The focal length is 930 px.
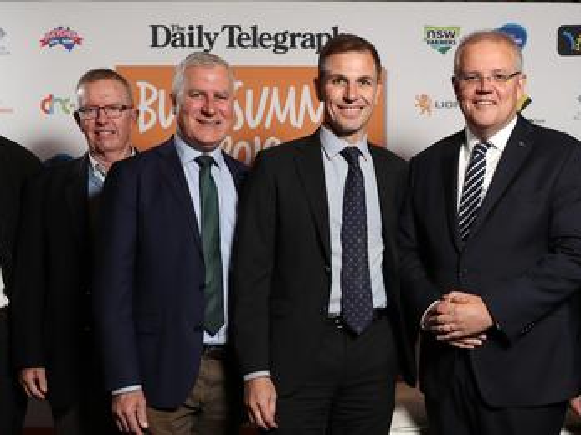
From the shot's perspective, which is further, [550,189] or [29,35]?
[29,35]

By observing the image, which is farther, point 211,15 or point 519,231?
point 211,15

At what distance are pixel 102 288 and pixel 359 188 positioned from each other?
2.27 feet

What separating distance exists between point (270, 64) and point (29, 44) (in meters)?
0.97

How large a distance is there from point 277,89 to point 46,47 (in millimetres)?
941

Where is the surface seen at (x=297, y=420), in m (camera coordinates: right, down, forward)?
(0.02, 0.50, 2.30)

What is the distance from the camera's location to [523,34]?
12.6 ft

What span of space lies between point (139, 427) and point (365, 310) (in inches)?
25.2

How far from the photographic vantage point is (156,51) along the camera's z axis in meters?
3.86

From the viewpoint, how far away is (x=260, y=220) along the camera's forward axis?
2.30 m

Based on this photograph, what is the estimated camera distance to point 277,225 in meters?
2.32

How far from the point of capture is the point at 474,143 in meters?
2.24

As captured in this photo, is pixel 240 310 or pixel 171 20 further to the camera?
pixel 171 20

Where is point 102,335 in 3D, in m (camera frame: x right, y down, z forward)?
(-0.47, 0.30, 2.39)

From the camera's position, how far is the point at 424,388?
2.30 m

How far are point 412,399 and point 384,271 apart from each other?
1.04m

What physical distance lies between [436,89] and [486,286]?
6.18 ft

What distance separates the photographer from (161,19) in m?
3.85

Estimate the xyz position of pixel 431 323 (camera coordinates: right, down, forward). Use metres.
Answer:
(0.33, 0.25, 2.14)

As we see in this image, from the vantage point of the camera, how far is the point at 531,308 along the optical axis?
2.06 m

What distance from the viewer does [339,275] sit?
2308 millimetres
